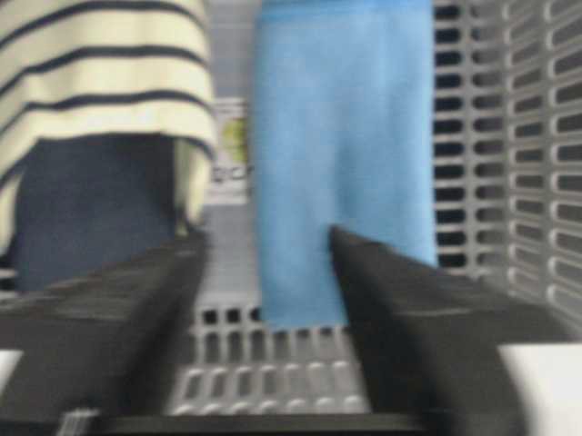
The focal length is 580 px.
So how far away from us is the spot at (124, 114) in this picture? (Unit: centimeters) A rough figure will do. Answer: 28 cm
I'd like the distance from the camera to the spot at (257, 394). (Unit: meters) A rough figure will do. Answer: 0.34 m
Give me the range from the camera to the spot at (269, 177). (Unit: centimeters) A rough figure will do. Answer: 27 cm
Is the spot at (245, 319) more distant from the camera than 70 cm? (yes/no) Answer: No
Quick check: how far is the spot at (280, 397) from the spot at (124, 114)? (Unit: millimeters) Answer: 180 mm
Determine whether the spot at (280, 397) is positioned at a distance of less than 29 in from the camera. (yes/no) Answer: Yes
